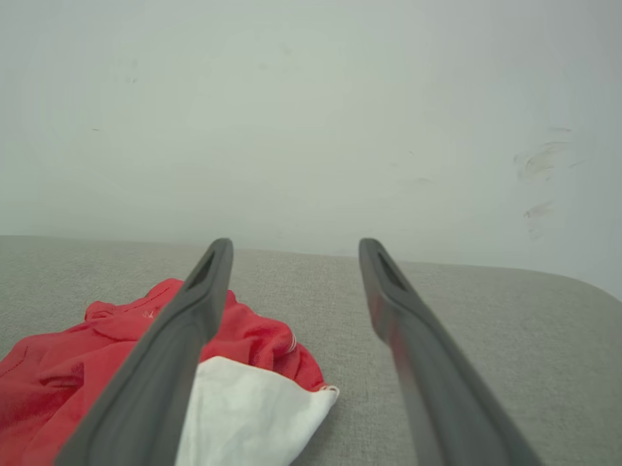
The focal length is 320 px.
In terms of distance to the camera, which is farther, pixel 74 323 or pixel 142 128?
pixel 142 128

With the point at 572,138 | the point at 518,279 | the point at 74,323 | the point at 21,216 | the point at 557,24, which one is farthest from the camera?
the point at 21,216

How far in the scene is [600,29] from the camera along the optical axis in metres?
0.475

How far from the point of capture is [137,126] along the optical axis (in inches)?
24.03

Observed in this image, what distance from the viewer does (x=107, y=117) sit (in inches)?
23.98

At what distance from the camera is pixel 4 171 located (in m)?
0.691

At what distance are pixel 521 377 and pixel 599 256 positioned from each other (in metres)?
0.521

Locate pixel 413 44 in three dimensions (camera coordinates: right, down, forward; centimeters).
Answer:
(16.4, -30.4, 51.0)

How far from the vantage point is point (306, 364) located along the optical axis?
0.851 feet

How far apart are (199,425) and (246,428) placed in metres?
0.026

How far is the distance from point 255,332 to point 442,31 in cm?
53.1

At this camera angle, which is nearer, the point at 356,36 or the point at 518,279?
the point at 518,279

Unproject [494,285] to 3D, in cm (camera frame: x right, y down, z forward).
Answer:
(23.0, 6.6, 40.8)

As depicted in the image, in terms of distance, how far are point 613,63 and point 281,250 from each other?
0.652m

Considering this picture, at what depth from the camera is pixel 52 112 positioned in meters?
0.617

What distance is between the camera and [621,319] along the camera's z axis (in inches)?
13.94

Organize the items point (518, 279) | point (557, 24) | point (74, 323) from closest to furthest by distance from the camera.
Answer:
point (74, 323), point (518, 279), point (557, 24)

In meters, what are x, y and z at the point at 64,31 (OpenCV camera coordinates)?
(-0.468, -0.385, 0.551)

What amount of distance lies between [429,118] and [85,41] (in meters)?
0.651

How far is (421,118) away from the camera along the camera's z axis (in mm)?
553

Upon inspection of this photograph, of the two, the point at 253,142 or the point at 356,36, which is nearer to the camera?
the point at 356,36

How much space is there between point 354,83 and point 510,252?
0.444 metres

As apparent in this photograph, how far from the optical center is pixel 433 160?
581 millimetres
